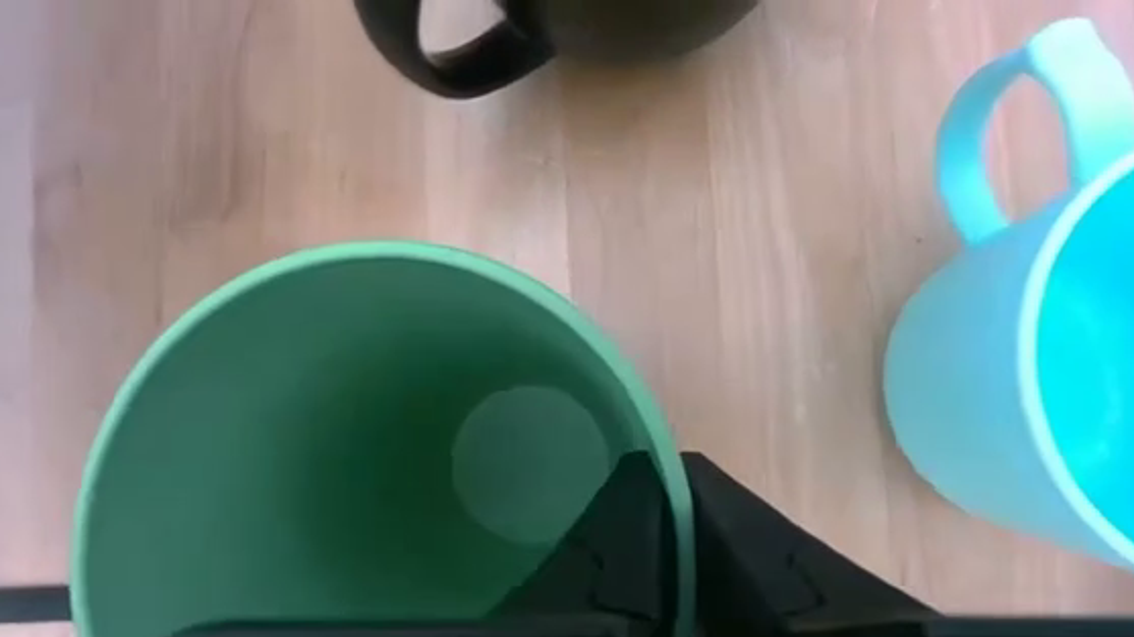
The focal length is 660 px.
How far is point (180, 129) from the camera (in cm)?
22.2
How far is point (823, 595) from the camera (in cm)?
6.2
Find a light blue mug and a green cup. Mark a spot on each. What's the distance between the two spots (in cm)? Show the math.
Light blue mug: at (1071, 363), depth ≈ 19.4 cm
Green cup: at (379, 416), depth ≈ 14.5 cm
Gap across the image ≈ 18.9 cm
Depth gap = 19.4 - 14.5 = 4.9 cm
Straight-line distance = √(gap across the image² + depth gap²) = √(18.9² + 4.9²) = 19.5 cm
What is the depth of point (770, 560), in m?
0.07
